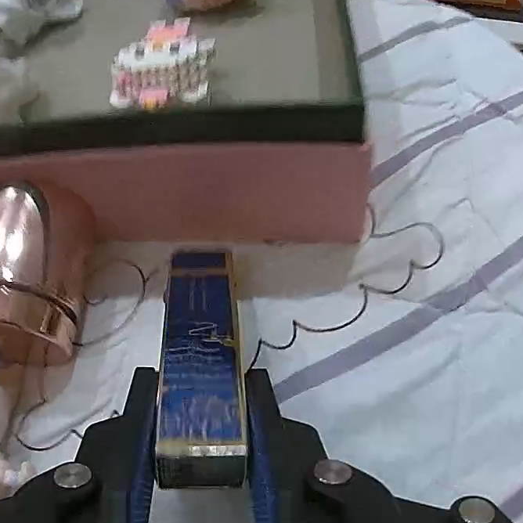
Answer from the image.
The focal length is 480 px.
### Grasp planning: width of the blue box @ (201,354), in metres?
0.018 metres

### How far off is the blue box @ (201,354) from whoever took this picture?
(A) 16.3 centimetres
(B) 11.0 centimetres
B

